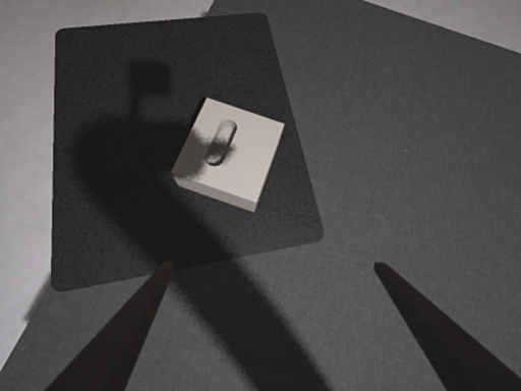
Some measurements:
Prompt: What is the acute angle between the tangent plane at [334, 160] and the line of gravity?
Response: 90°.

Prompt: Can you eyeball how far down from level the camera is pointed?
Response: 72°.

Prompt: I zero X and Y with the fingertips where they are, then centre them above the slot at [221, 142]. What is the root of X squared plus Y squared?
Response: 18 centimetres.

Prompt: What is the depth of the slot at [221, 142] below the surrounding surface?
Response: 2 centimetres.

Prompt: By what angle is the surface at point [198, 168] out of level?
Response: 0°.

